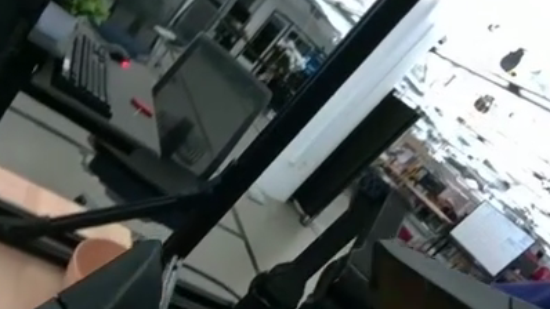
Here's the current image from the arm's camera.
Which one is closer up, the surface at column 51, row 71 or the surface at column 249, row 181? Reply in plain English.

The surface at column 249, row 181.

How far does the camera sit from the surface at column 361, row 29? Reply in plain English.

It's 0.624 m away.

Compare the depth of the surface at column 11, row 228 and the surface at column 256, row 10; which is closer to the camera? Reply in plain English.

The surface at column 11, row 228, I think.

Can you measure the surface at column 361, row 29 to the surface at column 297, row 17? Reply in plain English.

4.221 m

